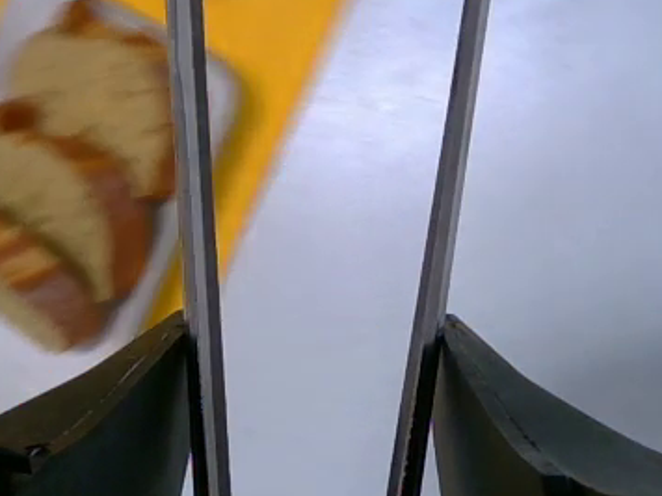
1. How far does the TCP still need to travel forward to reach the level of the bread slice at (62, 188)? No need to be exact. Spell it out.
Eighteen centimetres.
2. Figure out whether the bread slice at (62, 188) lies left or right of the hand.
Left.
